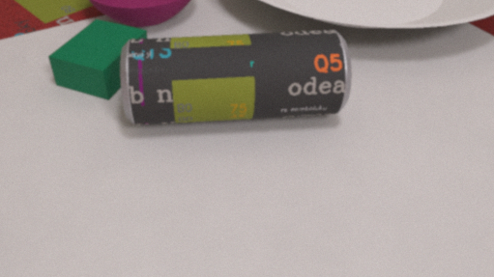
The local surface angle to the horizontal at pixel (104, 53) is 0°.
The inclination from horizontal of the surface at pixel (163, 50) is 12°.
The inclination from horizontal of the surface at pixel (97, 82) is 90°.
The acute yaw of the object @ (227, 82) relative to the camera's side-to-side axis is 7°.
